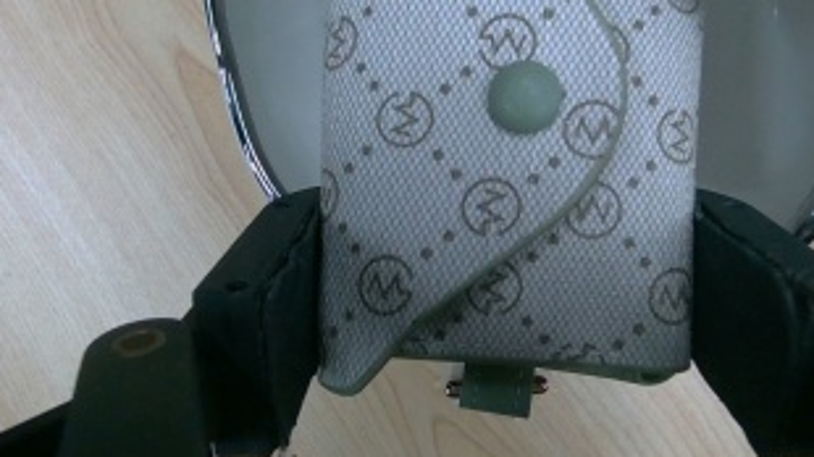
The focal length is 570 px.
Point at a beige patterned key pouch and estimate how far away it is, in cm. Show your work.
Location: (510, 48)
Endpoints: (323, 132), (693, 136)
Span in the image = √((693 − 323)² + (136 − 132)²) = 370 px
True span ≈ 5.0 cm
Depth = focal length × true span / span in the image = 570 × 5.0 / 370 = 7.7 cm
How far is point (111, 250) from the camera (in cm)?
19.5
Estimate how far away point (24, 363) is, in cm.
19.7
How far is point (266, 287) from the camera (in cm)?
6.7
